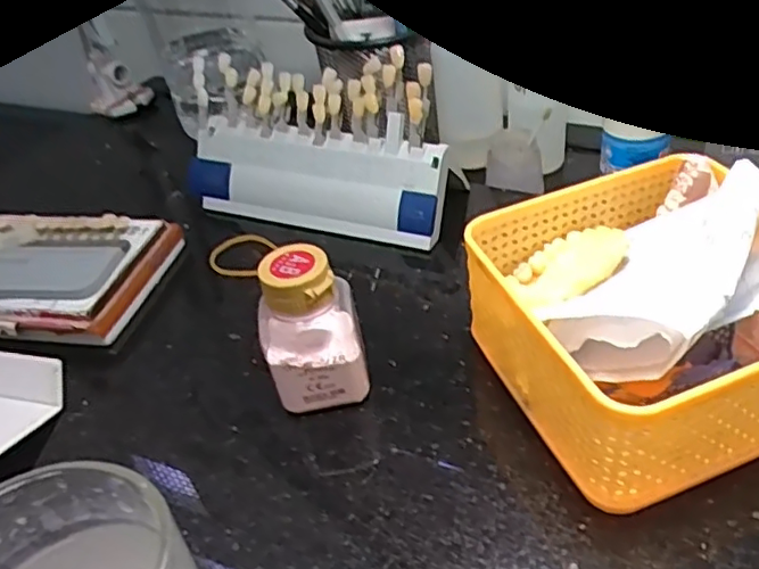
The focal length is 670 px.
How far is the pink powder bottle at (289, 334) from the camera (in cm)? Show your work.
Edge pixels: (257, 235), (346, 405)
Physical size ≈ 8.5 cm
Size in the image = sqrt((346 - 257)^2 + (405 - 235)^2) = 192 px
Distance from the camera = focal length * physical size / size in the image = 670 * 8.5 / 192 = 29.7 cm
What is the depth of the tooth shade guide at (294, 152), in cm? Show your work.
Edge pixels: (190, 166), (449, 168)
Physical size ≈ 16.2 cm
Size in the image = sqrt((449 - 190)^2 + (168 - 166)^2) = 259 px
Distance from the camera = focal length * physical size / size in the image = 670 * 16.2 / 259 = 41.9 cm
